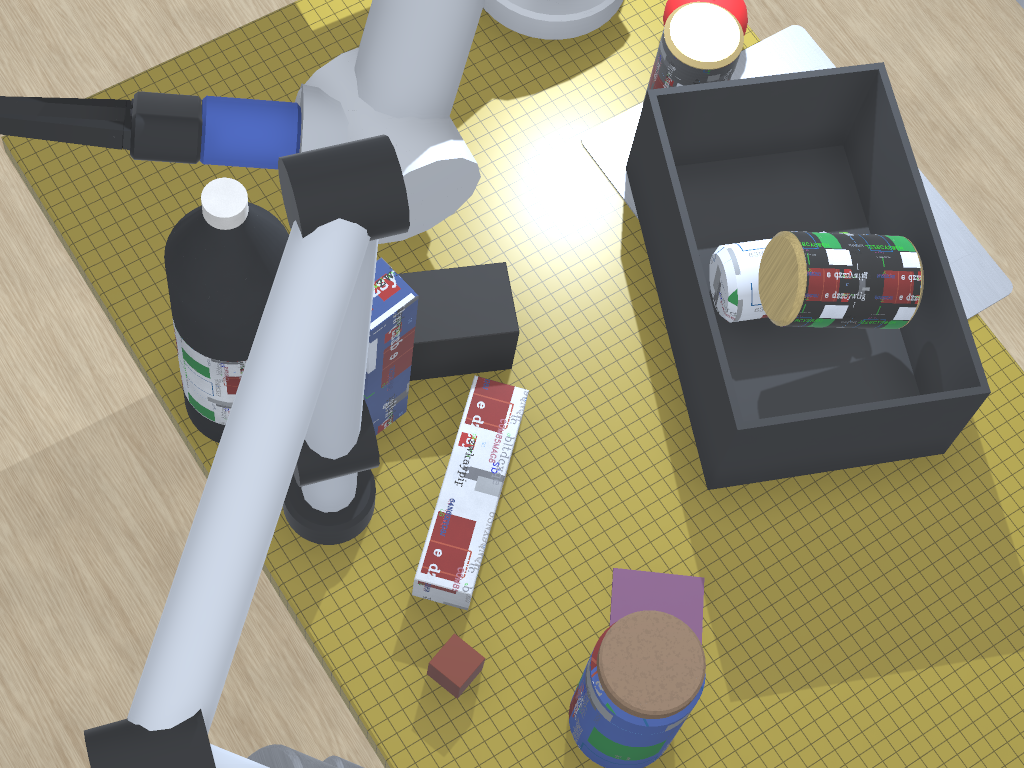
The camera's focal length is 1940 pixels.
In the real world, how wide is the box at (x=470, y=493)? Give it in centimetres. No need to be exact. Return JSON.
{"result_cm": 4}

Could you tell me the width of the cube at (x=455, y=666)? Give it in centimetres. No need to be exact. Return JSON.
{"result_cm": 3}

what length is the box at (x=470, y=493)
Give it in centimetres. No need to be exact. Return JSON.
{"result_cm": 18}

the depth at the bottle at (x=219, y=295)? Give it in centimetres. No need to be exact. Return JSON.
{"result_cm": 130}

